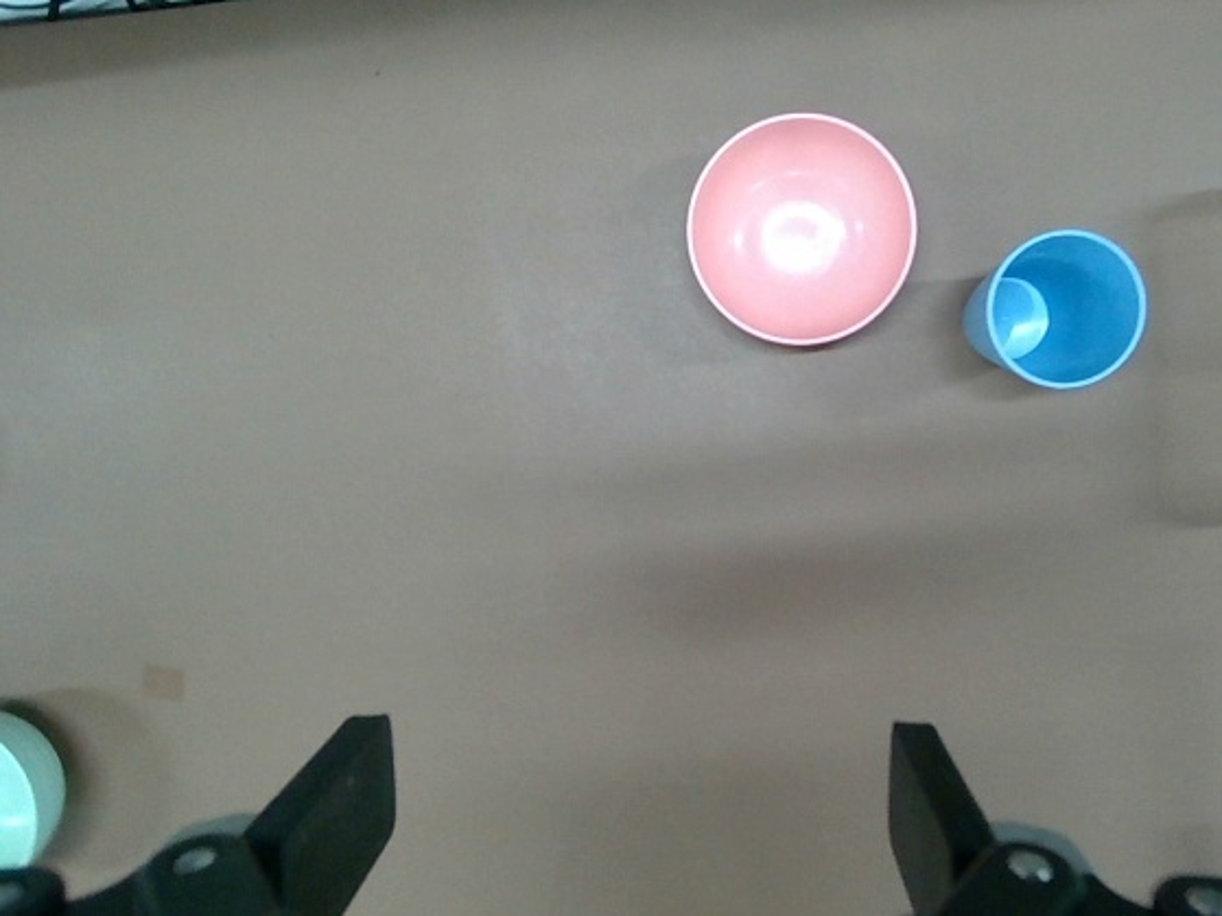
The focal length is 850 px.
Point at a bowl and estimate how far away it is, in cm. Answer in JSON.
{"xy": [803, 219], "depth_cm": 54.2}
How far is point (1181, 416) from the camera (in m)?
0.554
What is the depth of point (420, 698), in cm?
59.1
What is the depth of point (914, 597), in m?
0.570
